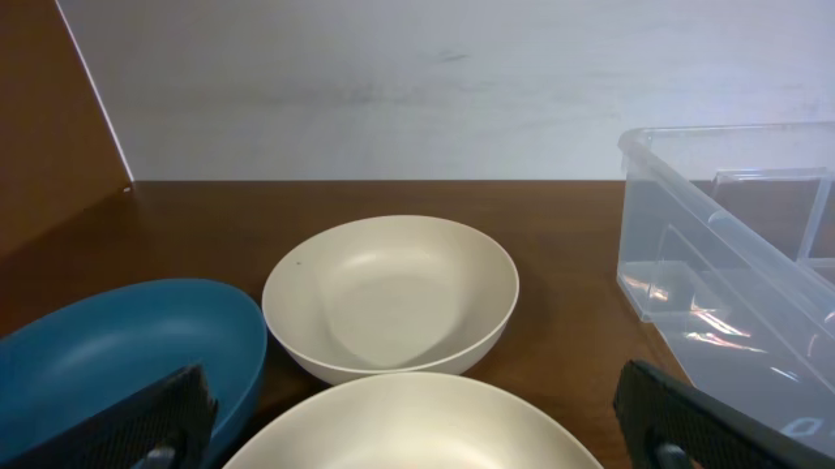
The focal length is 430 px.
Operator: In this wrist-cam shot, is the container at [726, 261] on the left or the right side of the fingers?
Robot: Confirmed: right.
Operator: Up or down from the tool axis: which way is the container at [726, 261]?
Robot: Move the gripper down.
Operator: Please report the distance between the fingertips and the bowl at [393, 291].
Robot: It measures 30.4 centimetres.
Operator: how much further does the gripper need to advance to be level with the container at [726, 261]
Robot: Approximately 13.6 centimetres.
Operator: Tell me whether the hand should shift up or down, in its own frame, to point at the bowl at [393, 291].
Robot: You'd move down.
